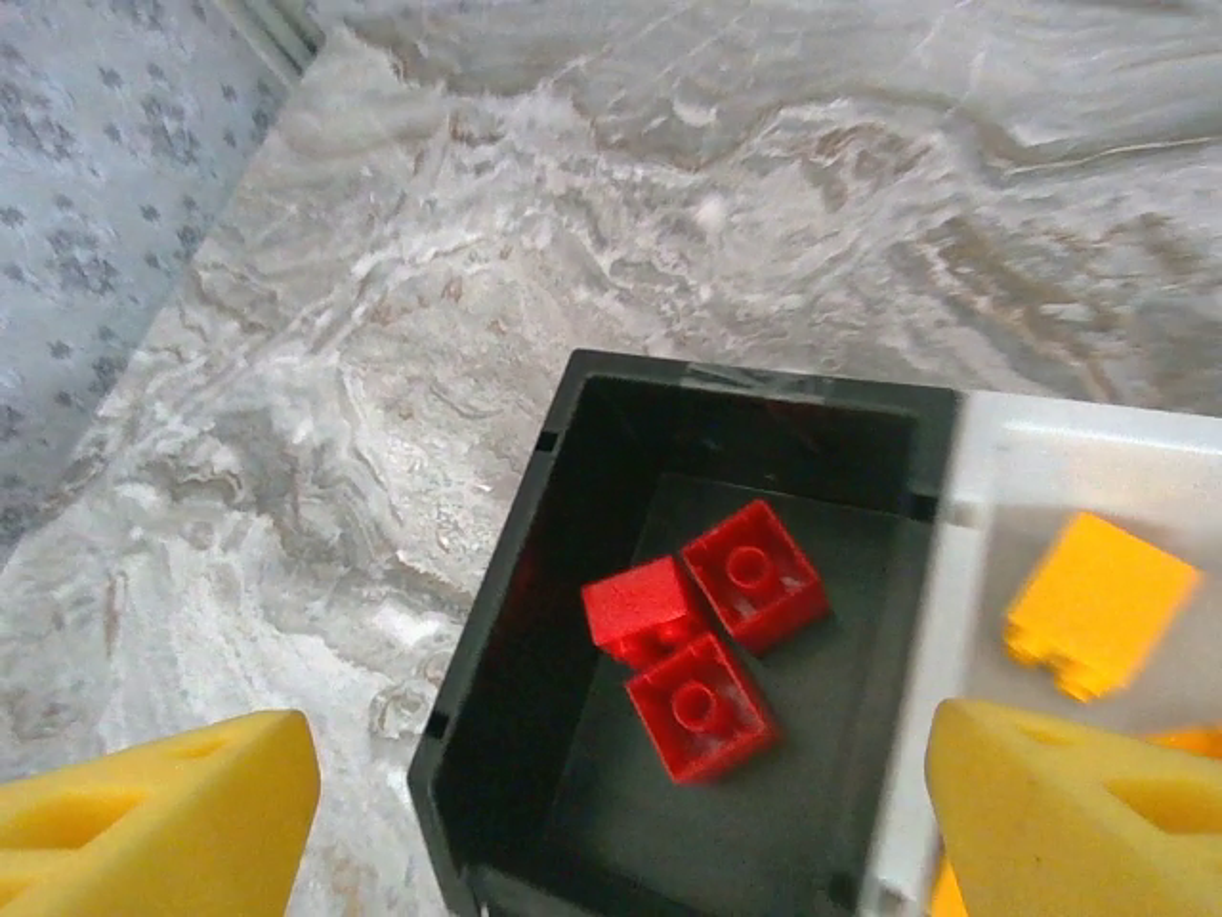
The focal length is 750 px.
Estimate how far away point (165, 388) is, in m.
0.456
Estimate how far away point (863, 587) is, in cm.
25.6
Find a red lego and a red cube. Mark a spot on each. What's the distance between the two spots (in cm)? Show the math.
Red lego: pixel (760, 583), depth ≈ 22.8 cm
Red cube: pixel (642, 612), depth ≈ 23.1 cm
Gap in the image plane ≈ 3.7 cm
Depth gap = 23.1 - 22.8 = 0.3 cm
Distance = √(gap in the image plane² + depth gap²) = √(3.7² + 0.3²) = 3.7 cm
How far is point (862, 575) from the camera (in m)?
0.258
